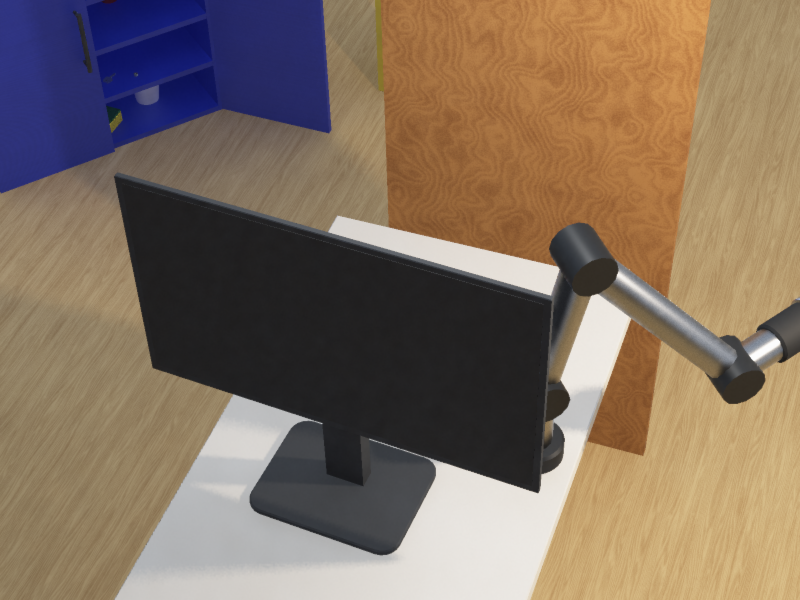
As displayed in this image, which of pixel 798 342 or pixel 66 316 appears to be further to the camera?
pixel 66 316

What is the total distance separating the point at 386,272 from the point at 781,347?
1.977 feet

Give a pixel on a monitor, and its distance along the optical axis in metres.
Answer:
(343, 357), 1.889 metres

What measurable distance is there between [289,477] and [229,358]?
0.21 m

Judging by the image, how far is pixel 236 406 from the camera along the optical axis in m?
2.20

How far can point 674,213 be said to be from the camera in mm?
2562

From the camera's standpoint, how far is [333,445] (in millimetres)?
2043

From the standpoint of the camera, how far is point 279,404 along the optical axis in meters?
2.01

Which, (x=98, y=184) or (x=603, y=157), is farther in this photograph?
(x=98, y=184)

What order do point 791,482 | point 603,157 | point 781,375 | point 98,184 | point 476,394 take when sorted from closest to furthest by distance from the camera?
point 476,394 → point 603,157 → point 791,482 → point 781,375 → point 98,184

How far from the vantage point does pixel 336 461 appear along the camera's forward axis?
81.32 inches

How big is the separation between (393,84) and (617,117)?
0.39 metres

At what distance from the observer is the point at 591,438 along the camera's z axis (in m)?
3.03

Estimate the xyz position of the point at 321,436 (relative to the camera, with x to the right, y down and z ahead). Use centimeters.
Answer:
(-11.0, 19.1, 214.3)

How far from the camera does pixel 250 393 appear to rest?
2.02 metres

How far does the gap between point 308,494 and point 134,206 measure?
1.562ft

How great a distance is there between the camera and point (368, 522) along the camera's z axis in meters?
2.04

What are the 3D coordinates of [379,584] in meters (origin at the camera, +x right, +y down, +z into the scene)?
(-0.026, 0.367, 1.980)
